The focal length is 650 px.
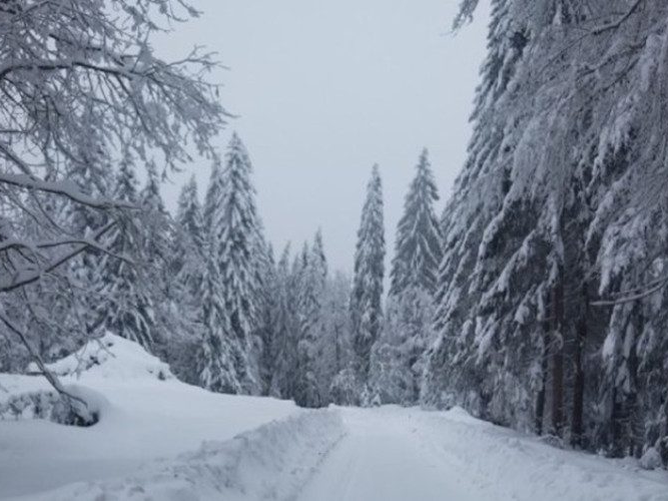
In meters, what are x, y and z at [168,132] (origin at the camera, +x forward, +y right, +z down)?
(7.76, -1.96, -1.39)

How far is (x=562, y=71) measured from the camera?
6.10 meters

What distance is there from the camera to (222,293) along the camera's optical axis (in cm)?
3777

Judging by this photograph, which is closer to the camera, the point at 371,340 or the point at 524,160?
the point at 524,160

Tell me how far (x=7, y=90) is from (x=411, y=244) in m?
36.6

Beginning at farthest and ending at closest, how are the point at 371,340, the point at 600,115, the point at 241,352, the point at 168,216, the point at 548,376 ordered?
1. the point at 371,340
2. the point at 241,352
3. the point at 548,376
4. the point at 168,216
5. the point at 600,115

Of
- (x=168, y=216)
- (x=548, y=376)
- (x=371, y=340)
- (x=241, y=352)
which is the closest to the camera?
(x=168, y=216)

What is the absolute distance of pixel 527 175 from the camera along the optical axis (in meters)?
6.97

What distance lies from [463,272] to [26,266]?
13729mm

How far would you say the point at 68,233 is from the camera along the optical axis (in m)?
8.04

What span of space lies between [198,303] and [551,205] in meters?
28.7

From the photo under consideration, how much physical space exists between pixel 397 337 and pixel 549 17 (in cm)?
3643

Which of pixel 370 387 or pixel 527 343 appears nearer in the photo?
pixel 527 343

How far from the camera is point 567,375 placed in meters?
16.9

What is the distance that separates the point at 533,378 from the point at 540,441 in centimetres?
339

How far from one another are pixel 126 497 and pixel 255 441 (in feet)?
15.4

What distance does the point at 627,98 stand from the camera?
219 inches

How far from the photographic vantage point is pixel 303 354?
164ft

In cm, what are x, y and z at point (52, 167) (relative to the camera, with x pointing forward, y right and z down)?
(713, -305, -90)

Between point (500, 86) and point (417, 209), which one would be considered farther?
point (417, 209)

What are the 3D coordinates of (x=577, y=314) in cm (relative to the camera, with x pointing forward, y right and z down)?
(1465, 553, 145)

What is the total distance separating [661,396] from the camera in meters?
12.9

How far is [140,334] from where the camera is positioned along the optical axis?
31.0m
